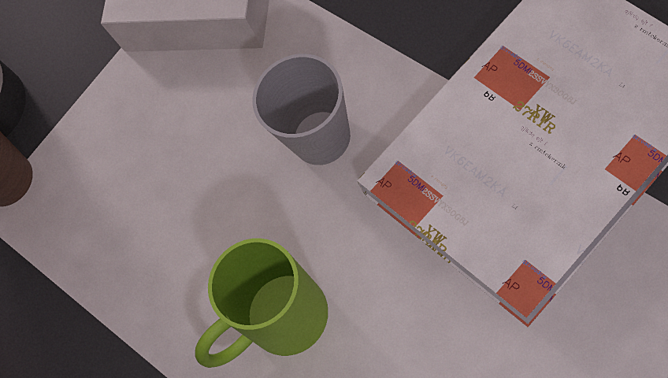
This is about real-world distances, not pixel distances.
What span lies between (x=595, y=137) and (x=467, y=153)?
0.096 metres

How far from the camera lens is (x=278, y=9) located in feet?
2.801

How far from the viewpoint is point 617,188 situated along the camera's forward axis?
0.693 meters

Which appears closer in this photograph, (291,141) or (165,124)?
(291,141)

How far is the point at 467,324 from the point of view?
0.714m

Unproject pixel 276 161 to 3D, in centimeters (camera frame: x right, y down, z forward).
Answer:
(-4.8, -2.4, 79.9)

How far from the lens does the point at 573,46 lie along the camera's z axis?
0.741 m

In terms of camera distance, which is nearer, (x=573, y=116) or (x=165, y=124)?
(x=573, y=116)

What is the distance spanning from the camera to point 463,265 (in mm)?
698

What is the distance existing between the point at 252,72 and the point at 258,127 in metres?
0.055

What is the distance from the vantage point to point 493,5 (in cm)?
80.9

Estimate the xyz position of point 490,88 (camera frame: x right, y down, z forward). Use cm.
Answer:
(12.3, -7.9, 74.4)

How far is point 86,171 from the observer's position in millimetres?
837

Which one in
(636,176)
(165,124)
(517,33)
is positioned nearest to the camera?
(636,176)

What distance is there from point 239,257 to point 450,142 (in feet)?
0.610

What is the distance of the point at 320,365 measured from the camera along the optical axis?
2.388 feet

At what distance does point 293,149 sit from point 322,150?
0.023 meters
